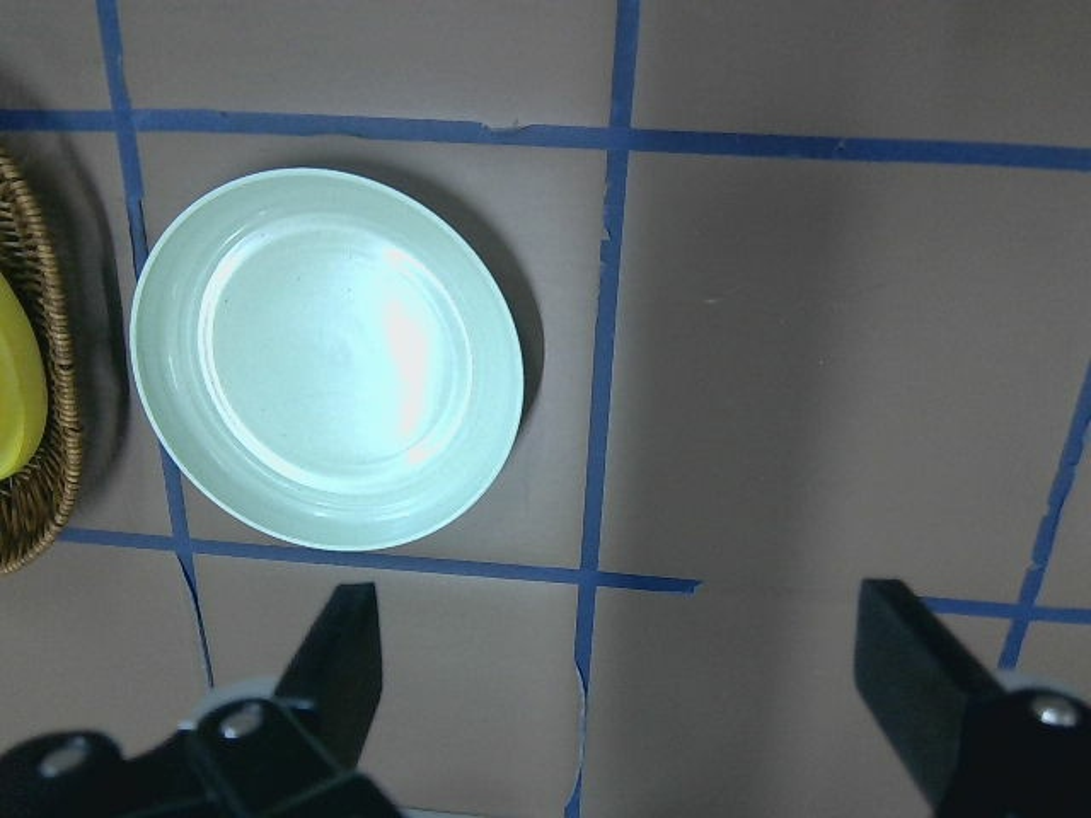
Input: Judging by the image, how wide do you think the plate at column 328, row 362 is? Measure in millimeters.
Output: ~197 millimeters.
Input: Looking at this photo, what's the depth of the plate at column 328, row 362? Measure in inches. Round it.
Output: ~16 inches.
